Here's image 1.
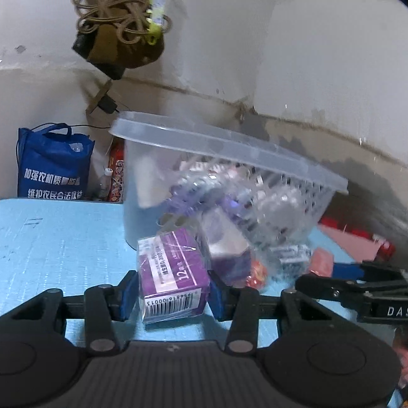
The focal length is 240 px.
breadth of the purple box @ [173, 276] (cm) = 4.2
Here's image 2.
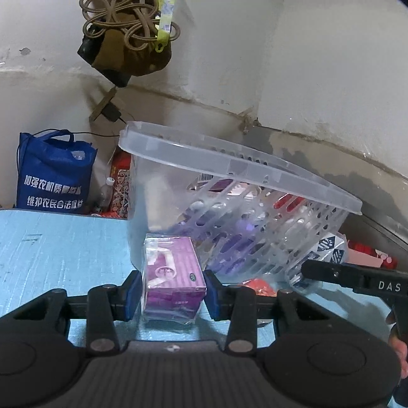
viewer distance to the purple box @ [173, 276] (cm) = 14.0
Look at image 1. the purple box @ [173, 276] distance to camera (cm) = 14.0
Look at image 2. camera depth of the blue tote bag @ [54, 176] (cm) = 64.4
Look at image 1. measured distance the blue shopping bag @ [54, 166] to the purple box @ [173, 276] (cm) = 66.6
